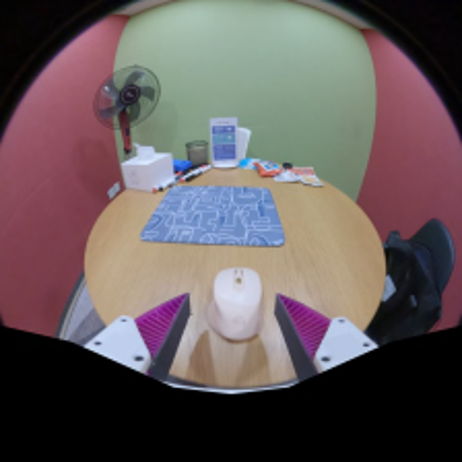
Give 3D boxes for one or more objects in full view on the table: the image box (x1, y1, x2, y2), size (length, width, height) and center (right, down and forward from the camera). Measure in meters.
white computer mouse: [208, 268, 264, 340], [0.094, 0.067, 0.043], [0.006, 0.095, 0.221] m

